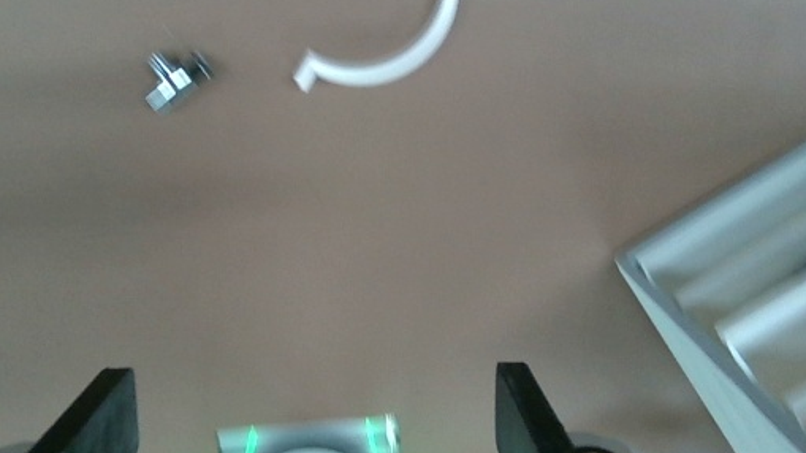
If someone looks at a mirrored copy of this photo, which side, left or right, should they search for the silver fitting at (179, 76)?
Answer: right
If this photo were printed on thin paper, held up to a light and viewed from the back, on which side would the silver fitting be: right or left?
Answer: right
